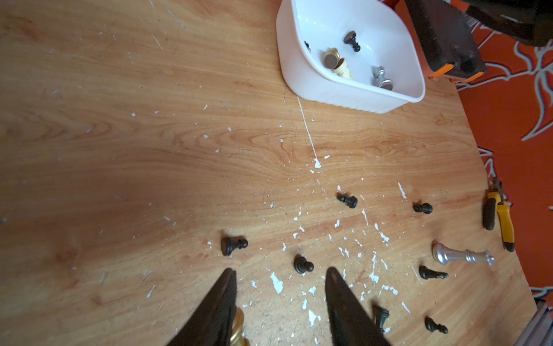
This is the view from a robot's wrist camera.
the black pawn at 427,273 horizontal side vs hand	Right.
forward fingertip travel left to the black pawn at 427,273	13 centimetres.
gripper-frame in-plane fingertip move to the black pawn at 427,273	Right: 22 centimetres / down: 18 centimetres.
